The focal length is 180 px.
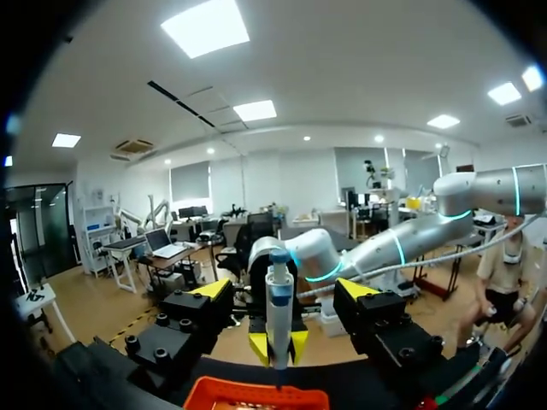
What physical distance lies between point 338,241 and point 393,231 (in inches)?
55.84

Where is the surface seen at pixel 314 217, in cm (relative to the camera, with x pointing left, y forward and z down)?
(-61.2, 347.0, 7.4)

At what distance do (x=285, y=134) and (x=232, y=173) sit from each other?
211.9cm

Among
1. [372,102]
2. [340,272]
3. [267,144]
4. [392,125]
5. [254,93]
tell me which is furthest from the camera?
[267,144]

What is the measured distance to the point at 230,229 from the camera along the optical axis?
3.631 metres

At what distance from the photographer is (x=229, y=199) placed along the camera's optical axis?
16.571 feet

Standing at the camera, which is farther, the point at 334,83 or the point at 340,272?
the point at 334,83

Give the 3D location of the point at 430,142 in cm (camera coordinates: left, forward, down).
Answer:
(-396.9, 337.4, -191.9)

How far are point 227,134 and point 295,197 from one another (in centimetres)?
244.5

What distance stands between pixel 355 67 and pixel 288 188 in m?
3.660

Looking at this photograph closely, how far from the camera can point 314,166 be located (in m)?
4.778

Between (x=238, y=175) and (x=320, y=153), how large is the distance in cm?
237.5

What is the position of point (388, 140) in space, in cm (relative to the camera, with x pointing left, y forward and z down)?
(-272.1, 381.4, -187.9)

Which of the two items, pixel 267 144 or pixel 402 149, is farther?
pixel 402 149

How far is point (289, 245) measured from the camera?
0.446 m

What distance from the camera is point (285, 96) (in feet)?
7.064

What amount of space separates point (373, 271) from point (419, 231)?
145mm

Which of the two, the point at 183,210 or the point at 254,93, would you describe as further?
the point at 183,210

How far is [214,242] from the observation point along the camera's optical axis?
2.141 meters

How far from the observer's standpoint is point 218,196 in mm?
5073

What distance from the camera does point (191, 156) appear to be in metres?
4.217

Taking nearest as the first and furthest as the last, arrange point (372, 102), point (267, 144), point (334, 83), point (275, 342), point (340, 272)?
point (275, 342)
point (340, 272)
point (334, 83)
point (372, 102)
point (267, 144)

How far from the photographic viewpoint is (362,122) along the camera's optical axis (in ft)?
9.915
